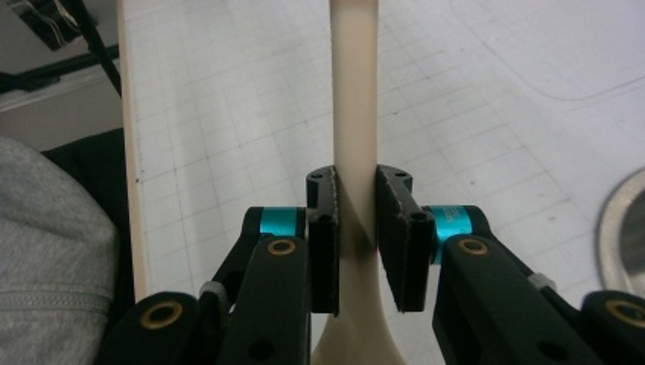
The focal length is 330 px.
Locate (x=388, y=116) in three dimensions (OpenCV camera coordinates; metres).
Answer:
(0.045, -0.044, 0.219)

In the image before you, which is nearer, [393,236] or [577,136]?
[393,236]

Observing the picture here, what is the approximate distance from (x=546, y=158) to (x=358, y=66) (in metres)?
0.158

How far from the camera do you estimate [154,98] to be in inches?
10.18

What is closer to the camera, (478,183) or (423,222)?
(423,222)

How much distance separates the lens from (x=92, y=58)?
128.3cm

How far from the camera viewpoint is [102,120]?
1.140m

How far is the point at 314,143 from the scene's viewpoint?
0.216 metres

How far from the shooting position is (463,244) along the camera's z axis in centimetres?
6.9

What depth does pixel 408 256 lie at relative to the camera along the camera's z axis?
0.249ft

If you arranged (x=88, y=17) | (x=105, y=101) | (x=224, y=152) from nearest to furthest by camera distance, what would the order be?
(x=224, y=152)
(x=88, y=17)
(x=105, y=101)

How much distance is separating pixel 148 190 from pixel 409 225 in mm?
196

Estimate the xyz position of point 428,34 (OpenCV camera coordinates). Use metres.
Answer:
(0.083, -0.116, 0.256)

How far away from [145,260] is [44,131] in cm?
131.1

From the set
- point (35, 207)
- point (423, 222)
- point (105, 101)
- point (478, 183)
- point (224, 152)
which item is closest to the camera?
point (423, 222)

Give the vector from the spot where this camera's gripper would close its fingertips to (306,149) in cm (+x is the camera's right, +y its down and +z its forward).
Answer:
(-1.9, -3.0, 10.2)

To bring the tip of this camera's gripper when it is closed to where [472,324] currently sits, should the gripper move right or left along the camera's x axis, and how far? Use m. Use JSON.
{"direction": "right", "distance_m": 0.016}

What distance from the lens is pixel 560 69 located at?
0.222m

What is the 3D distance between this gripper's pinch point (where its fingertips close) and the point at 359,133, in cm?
2.9

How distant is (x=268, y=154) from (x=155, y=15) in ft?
0.704

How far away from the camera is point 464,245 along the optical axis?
6.9 centimetres

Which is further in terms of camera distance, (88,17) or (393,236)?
(88,17)

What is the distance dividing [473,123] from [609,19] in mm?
144

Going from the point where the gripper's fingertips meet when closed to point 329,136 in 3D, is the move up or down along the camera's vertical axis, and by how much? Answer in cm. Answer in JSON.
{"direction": "up", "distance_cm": 3.9}

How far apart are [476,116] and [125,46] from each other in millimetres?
305

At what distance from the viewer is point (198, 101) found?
0.250 meters

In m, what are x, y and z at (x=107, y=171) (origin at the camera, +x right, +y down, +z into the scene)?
(-0.215, -0.012, 0.329)
